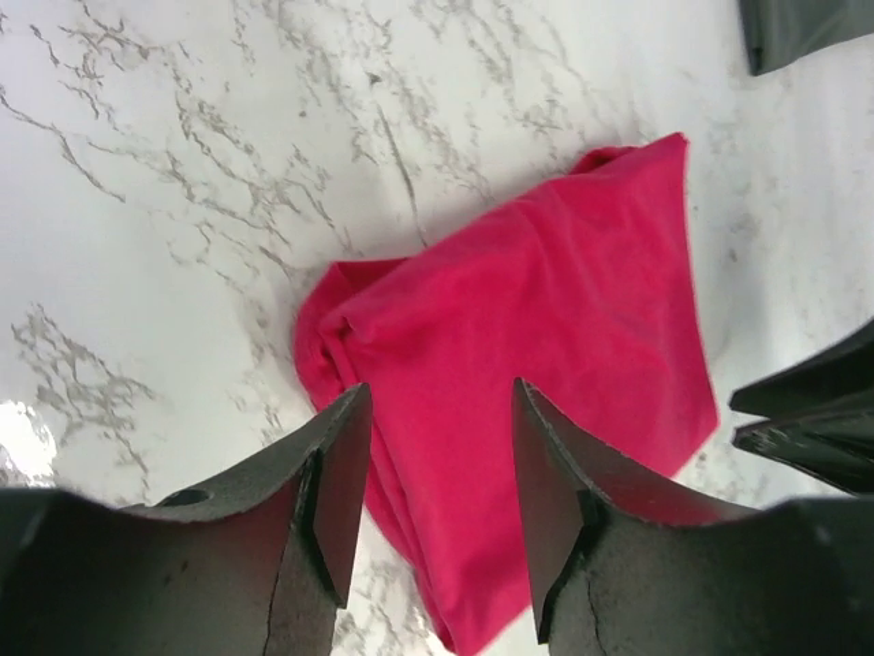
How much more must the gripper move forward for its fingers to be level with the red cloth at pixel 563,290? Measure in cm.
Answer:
about 10.2 cm
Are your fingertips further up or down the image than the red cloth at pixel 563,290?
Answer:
down
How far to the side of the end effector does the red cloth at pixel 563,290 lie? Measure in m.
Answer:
right 0.060 m
